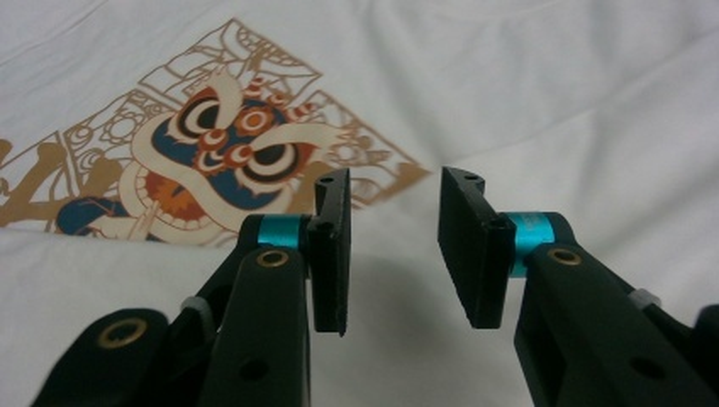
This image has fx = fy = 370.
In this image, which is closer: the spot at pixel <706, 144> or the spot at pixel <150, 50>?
the spot at pixel <706, 144>
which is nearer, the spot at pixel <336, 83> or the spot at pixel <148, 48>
the spot at pixel <336, 83>
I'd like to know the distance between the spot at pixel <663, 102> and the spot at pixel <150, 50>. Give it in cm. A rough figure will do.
28 centimeters
